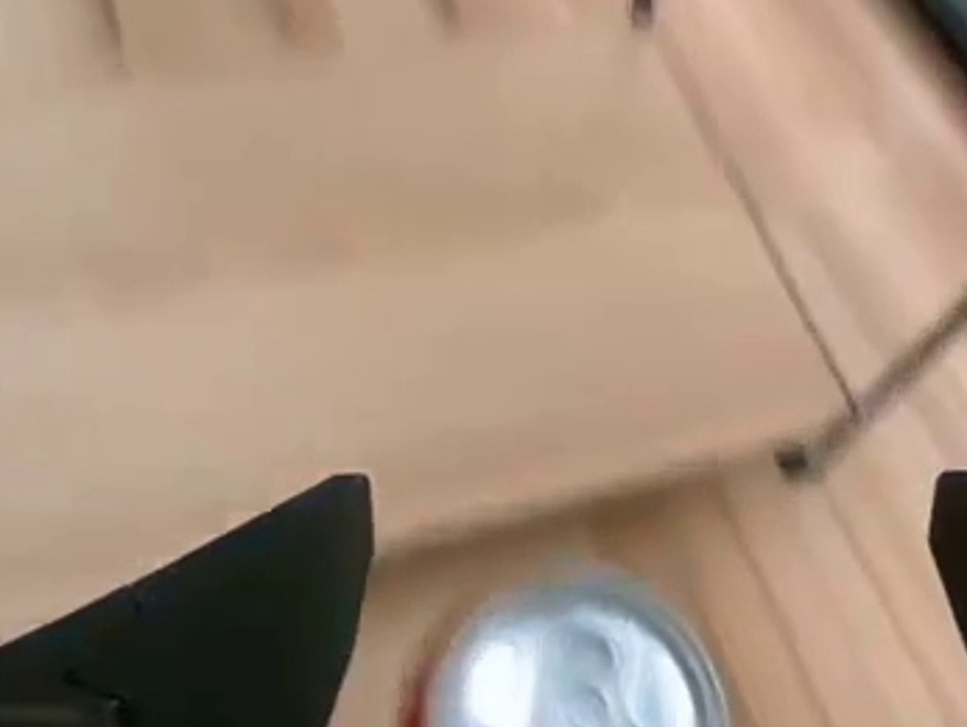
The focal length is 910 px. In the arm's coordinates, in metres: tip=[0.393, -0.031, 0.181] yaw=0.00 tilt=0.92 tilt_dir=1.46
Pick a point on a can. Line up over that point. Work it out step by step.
Can: at (571, 714)
Where the gripper would land: (578, 649)
Offset right in the picture ≈ -0.001 m
Offset up in the picture ≈ -0.011 m
Picture right, in the arm's axes = (cos(yaw), sin(yaw)) = (cos(0.00), sin(0.00)) = (1.000, 0.000)
Picture up, in the arm's axes = (-sin(yaw), cos(yaw)) = (0.000, 1.000)
Move = offset right × picture right + offset up × picture up = -0.001 × (1.000, 0.000) + (-0.011) × (0.000, 1.000) = (-0.001, -0.011) m
New position = tip + move = (0.393, -0.031) + (-0.001, -0.011) = (0.392, -0.042) m
Distance to move = √((-0.001)² + (-0.011)²) = 0.011 m
Already lined up (within 0.02 m)? 0.011 < 0.02, so yes
